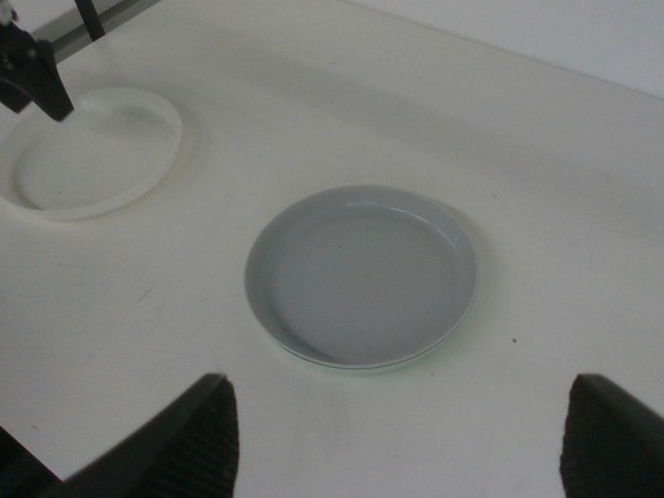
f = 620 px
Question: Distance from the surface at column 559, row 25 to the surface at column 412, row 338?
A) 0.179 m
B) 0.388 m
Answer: B)

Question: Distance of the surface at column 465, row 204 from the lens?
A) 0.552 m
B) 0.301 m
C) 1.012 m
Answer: A)

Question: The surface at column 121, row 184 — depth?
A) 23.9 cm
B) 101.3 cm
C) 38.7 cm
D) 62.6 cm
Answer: D)

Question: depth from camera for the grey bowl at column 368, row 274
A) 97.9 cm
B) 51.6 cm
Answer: B)

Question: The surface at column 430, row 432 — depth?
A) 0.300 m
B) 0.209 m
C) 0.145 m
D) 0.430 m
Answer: D)

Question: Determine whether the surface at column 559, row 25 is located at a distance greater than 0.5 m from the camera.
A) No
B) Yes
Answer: B)

